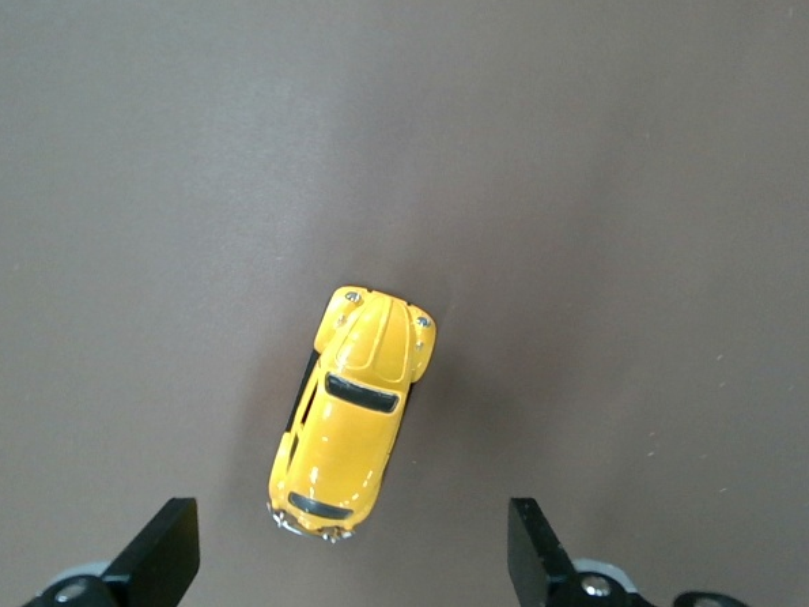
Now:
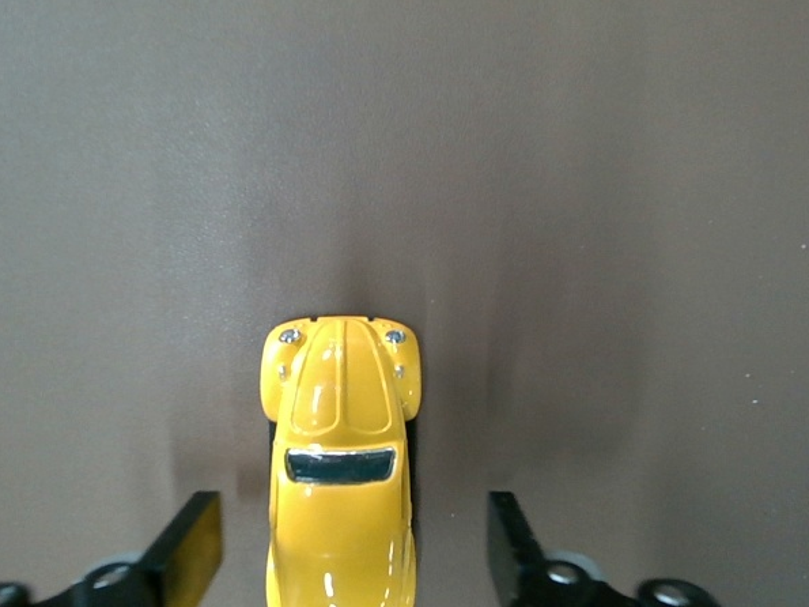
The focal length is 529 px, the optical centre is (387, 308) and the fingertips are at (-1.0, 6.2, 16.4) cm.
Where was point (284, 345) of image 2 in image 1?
[347, 301]
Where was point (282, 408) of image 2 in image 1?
[331, 344]
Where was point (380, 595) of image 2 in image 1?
[353, 490]
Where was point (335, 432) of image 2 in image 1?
[363, 371]
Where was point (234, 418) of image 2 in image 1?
[290, 343]
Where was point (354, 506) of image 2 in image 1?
[361, 423]
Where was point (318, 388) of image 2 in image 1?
[362, 338]
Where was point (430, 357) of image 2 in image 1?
[439, 344]
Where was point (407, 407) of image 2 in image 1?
[415, 372]
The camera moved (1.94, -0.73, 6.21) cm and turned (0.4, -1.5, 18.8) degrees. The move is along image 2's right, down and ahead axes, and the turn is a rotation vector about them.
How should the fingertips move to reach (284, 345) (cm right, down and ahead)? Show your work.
Same point in image 1: (347, 301)
Lens distortion: small
Corrected for the turn = (347, 301) rotated by (-0.4, 1.5, -18.8) degrees = (361, 316)
Disparity in x = 361 - 284 = 77 px
Pixels from centre = 361 - 387 = -26 px
Depth = (focal length × move right - pixels from centre × move ahead) / disparity = (529 × 1.94 - (-26) × 6.21) / 77 = (1026.26 - (-161.46)) / 77 = 1187.72 / 77 = 15.4 cm
Right of the camera = (x - centre x) × depth / focal length = (284 - 387) × 15.4 / 529 = -3.0 cm
Down from the camera = (y - centre y) × depth / focal length = (345 - 308) × 15.4 / 529 = 1.1 cm
From the fingertips = (right, down, depth) - fingertips = (-3.0, 1.1, 15.4) - (-1.0, 6.2, 16.4) = (-2.0, -5.1, -1.0) cm
Would closing now pinch that exact spot? no
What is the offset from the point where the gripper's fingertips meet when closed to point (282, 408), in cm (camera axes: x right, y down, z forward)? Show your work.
Same point in image 1: (331, 344)
Lens distortion: small
Corrected for the turn = (331, 344) rotated by (-0.4, 1.5, -18.8) degrees = (360, 361)
Disparity in x = 360 - 282 = 78 px
Pixels from centre = 360 - 387 = -27 px
Depth = (focal length × move right - pixels from centre × move ahead) / disparity = (529 × 1.94 - (-27) × 6.21) / 78 = (1026.26 - (-167.67)) / 78 = 1193.93 / 78 = 15.3 cm
Right of the camera = (x - centre x) × depth / focal length = (282 - 387) × 15.3 / 529 = -3.0 cm
Down from the camera = (y - centre y) × depth / focal length = (408 - 308) × 15.3 / 529 = 2.9 cm
From the fingertips = (right, down, depth) - fingertips = (-3.0, 2.9, 15.3) - (-1.0, 6.2, 16.4) = (-2.0, -3.3, -1.1) cm
Would closing now pinch that exact spot? no
